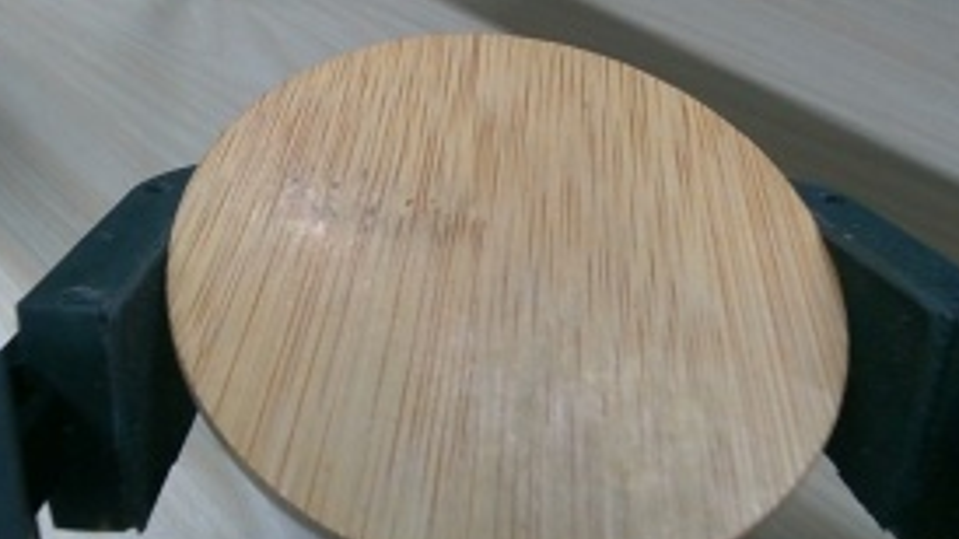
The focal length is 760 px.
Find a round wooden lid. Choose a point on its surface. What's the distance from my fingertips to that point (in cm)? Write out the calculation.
Where the fingertips would meet: at (471, 208), depth ≈ 11.2 cm
Round wooden lid: at (502, 295), depth ≈ 7.4 cm
Forward = object depth - fingertip depth = 7.4 - 11.2 = -3.8 cm
Right of the fingertips ≈ 0.0 cm
Down from the fingertips ≈ 0.6 cm
Total distance = √(forward² + right² + down²) = √((-3.8)² + 0.0² + 0.6²) = 3.8 cm
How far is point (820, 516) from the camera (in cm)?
17.4
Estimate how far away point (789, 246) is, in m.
0.080
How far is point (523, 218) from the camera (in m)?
0.081
